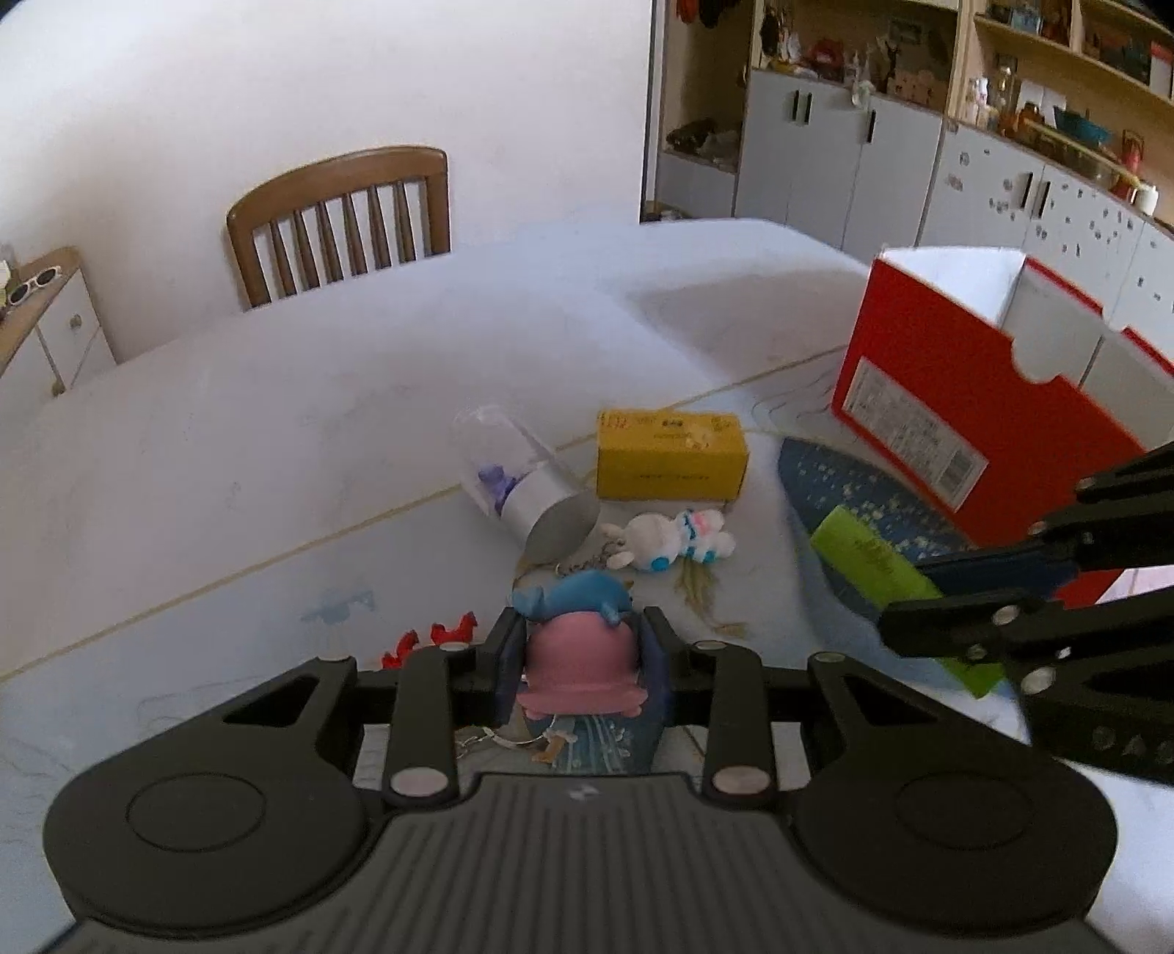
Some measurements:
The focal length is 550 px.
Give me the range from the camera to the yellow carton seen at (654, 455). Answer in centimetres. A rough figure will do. 24 cm
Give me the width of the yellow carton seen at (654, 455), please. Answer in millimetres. 42 mm
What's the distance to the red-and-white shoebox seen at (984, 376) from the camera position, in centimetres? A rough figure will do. 21 cm
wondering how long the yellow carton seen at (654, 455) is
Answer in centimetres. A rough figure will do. 7 cm
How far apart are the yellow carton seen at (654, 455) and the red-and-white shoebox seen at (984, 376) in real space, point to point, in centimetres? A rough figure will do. 17 cm
